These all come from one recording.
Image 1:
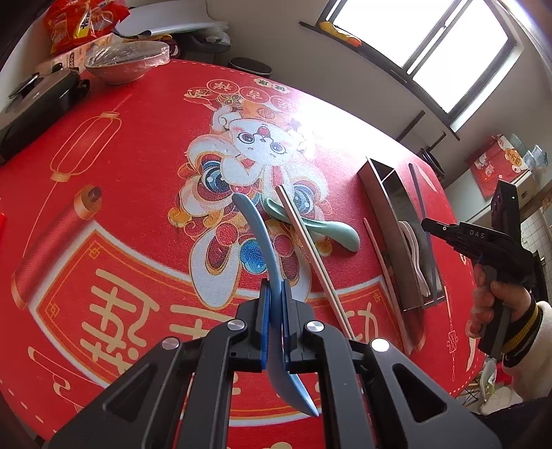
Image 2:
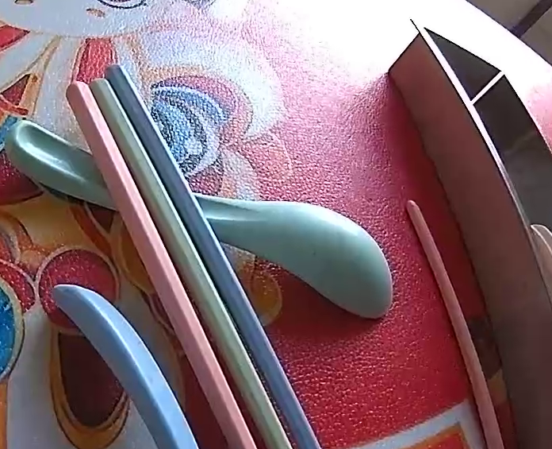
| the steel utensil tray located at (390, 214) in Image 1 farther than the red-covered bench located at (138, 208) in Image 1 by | 10.7 cm |
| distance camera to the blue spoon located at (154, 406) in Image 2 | 10.4 cm |
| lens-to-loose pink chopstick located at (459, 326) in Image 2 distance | 19.8 cm |
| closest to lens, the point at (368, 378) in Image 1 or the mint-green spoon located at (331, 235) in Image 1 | The point at (368, 378) in Image 1 |
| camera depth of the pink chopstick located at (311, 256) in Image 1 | 23.5 cm |
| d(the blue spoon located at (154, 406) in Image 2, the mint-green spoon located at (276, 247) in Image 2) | 7.1 cm |
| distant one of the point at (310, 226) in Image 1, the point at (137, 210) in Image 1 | The point at (310, 226) in Image 1 |
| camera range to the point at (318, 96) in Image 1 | 112.7 cm |
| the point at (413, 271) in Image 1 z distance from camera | 25.0 cm |
